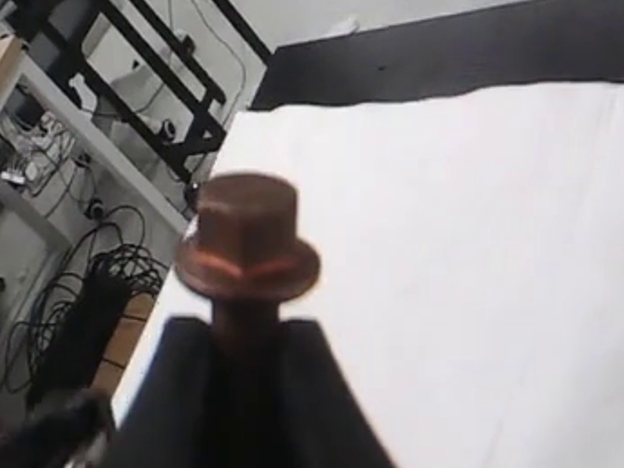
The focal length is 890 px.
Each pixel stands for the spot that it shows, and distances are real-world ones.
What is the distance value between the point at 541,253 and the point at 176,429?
1.318 ft

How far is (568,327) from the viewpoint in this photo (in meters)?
0.438

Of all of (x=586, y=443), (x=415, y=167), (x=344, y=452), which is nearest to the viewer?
(x=344, y=452)

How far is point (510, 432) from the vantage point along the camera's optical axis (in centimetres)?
43.5

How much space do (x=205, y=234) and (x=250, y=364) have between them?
17 mm

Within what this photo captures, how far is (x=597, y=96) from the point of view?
49.1 cm

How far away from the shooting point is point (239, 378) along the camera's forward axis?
107 millimetres

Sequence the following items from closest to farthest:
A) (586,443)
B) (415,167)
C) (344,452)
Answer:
(344,452), (586,443), (415,167)

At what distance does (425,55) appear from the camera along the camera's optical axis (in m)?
0.635

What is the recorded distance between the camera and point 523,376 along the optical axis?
1.458 ft

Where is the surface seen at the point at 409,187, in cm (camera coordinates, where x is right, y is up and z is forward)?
(6.1, 3.0, 56.3)

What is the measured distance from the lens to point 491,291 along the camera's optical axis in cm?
48.1

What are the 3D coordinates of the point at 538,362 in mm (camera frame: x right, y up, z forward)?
(106, -59, 442)

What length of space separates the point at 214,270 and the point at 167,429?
0.062 ft

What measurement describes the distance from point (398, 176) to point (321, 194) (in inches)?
2.79

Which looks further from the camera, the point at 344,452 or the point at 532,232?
the point at 532,232

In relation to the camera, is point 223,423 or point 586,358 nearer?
point 223,423

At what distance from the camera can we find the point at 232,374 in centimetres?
10.7

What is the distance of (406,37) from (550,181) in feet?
0.718

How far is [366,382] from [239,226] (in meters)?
0.426

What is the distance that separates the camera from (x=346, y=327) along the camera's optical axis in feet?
1.793

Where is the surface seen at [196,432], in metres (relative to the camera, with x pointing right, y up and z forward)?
(-0.011, -0.019, 0.090)

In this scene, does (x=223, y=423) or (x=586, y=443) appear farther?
(x=586, y=443)
